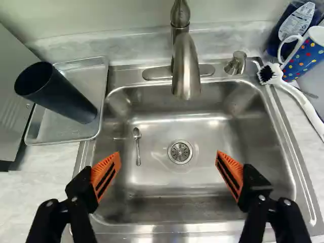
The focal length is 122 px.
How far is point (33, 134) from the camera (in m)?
0.365
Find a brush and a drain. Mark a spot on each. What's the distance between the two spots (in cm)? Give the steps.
Brush: pixel (301, 101), depth ≈ 37.6 cm
Drain: pixel (180, 152), depth ≈ 54.2 cm
Offset in the image plane ≈ 41.5 cm
Depth offset = 54.2 - 37.6 = 16.6 cm
Total distance = √(offset in the image plane² + depth offset²) = √(41.5² + 16.6²) = 44.7 cm
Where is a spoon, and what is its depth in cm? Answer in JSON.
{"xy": [137, 148], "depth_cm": 55.7}
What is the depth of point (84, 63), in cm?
47.1
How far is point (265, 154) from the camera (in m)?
0.382
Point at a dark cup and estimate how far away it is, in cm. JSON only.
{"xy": [60, 93], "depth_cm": 25.8}
